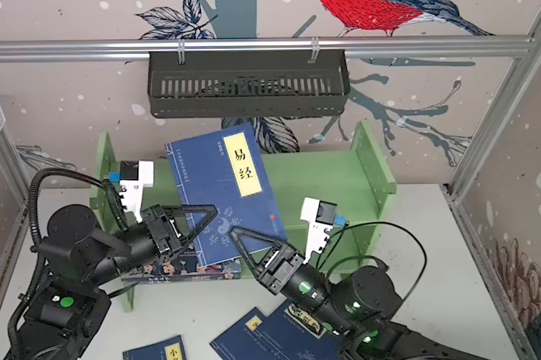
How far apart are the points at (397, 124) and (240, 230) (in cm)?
70.3
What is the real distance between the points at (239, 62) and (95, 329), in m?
0.645
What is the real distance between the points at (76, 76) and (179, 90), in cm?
25.6
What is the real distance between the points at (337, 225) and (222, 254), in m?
0.164
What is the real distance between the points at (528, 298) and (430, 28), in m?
0.619
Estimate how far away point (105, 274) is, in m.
0.583
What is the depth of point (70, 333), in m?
0.515
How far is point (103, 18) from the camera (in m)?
0.913
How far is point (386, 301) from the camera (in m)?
0.540
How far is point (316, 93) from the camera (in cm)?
93.9
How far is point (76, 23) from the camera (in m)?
0.922
